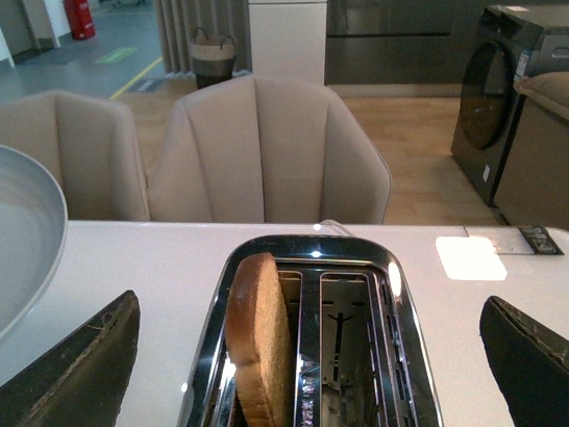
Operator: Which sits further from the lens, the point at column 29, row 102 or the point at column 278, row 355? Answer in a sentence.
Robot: Depth comparison of the point at column 278, row 355 and the point at column 29, row 102: the farther is the point at column 29, row 102.
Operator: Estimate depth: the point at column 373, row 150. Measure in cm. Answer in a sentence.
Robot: The point at column 373, row 150 is at a depth of 88.0 cm.
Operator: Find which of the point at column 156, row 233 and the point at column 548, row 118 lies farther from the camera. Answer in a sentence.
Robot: In terms of distance to the camera, between the point at column 156, row 233 and the point at column 548, row 118 the larger belongs to the point at column 548, row 118.
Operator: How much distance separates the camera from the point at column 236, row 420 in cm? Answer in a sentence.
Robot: The camera is separated from the point at column 236, row 420 by 25.4 cm.
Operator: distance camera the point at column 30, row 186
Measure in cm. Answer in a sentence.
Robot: The z-distance from the camera to the point at column 30, row 186 is 25.3 cm.
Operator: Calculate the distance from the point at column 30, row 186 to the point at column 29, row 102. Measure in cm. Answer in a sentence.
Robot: In the real scene, the point at column 30, row 186 and the point at column 29, row 102 are separated by 74.6 cm, point to point.
